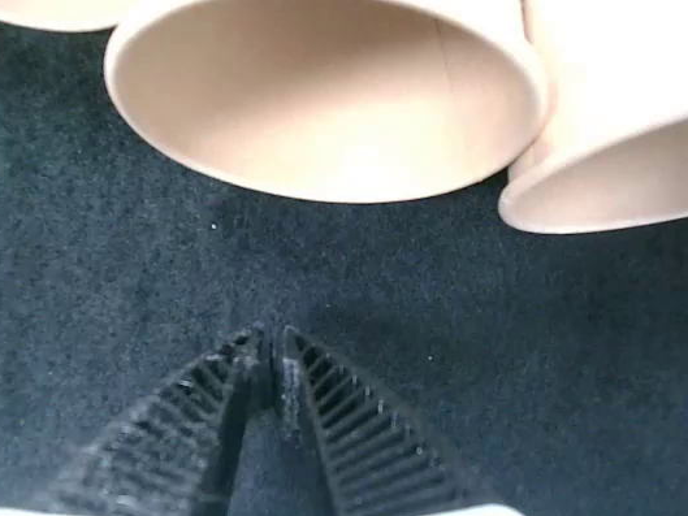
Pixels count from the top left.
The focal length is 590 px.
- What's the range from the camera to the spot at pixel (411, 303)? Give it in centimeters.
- Approximately 14 cm.
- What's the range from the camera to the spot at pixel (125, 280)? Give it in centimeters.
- Approximately 14 cm.
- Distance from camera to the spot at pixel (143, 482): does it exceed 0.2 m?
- Nope.
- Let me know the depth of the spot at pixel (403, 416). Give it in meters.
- Approximately 0.10 m.
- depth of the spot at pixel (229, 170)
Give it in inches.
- Approximately 5 in.
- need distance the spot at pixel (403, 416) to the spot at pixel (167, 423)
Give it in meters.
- Approximately 0.04 m.
